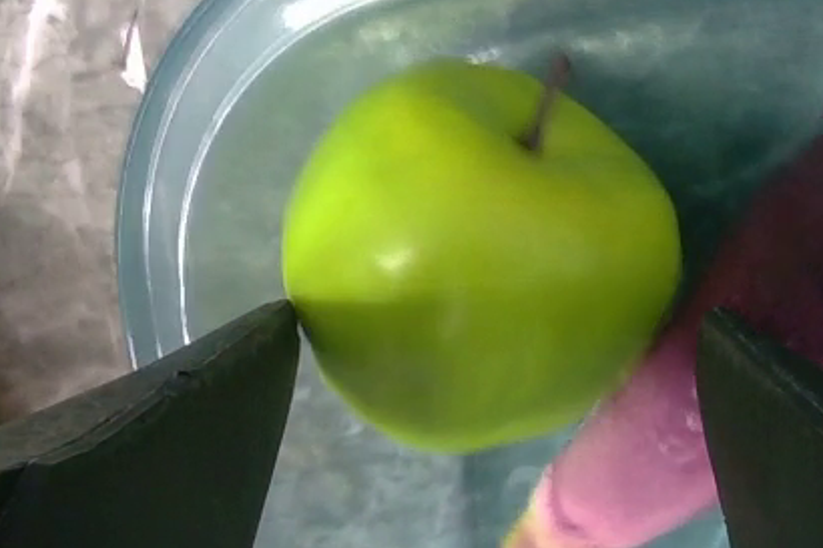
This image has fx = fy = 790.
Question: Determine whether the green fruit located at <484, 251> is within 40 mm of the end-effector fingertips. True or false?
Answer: true

